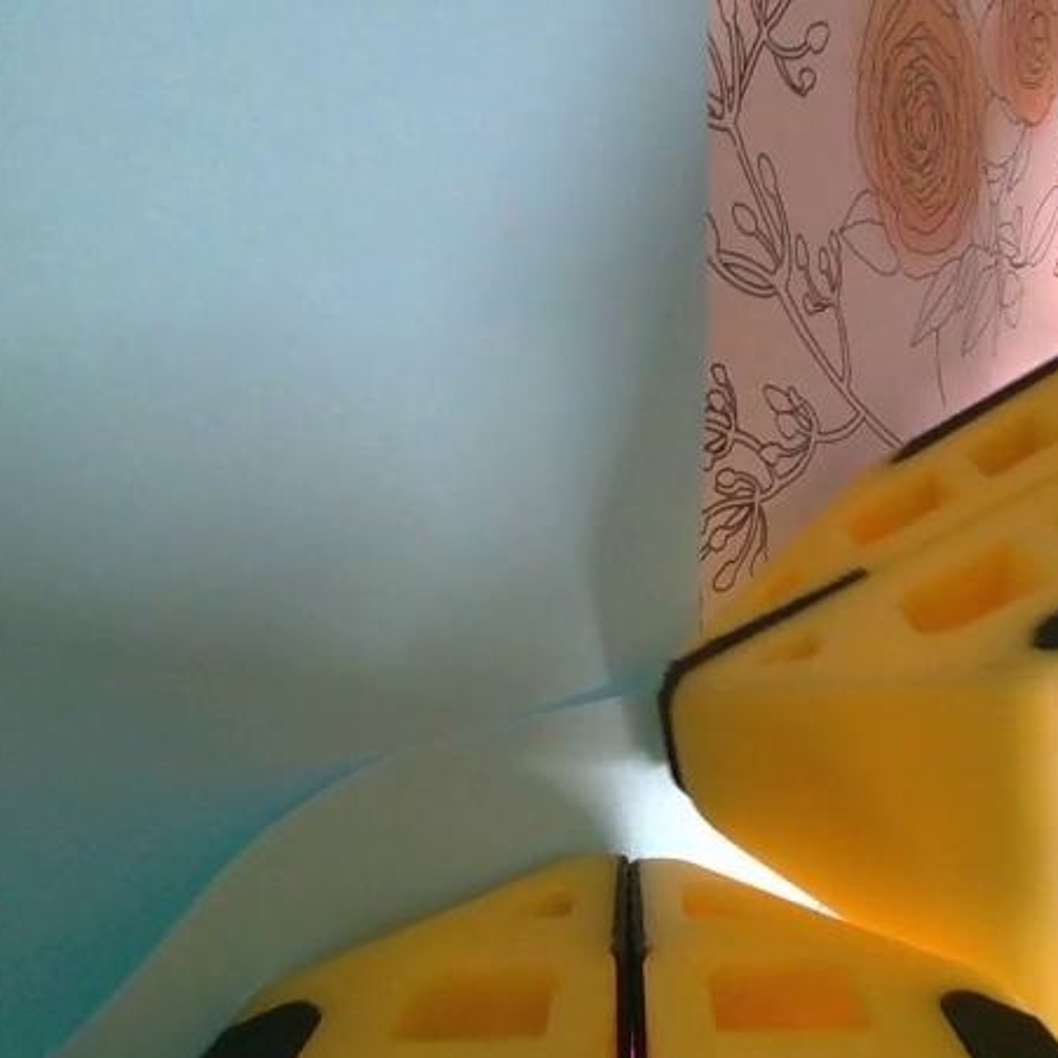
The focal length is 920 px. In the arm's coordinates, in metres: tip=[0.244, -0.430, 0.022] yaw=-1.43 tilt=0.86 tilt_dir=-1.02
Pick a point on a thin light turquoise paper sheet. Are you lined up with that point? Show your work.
Thin light turquoise paper sheet: pixel (277, 322)
Spot straight below the gripper: (628, 898)
Offset right in the image ≈ -0.032 m
Offset up in the image ≈ 0.056 m
Image right, in the arm's axes = (cos(yaw), sin(yaw)) = (cos(-1.43), sin(-1.43)) = (0.140, -0.990)
Image up, in the arm's axes = (-sin(yaw), cos(yaw)) = (0.990, 0.140)
Move = offset right × image right + offset up × image up = -0.032 × (0.140, -0.990) + 0.056 × (0.990, 0.140) = (0.051, 0.040) m
New position = tip + move = (0.244, -0.430) + (0.051, 0.040) = (0.295, -0.390) m
Length of the move = √(0.051² + 0.040²) = 0.065 m
Lined up (within 0.02 m)? 0.065 ≥ 0.02, so no
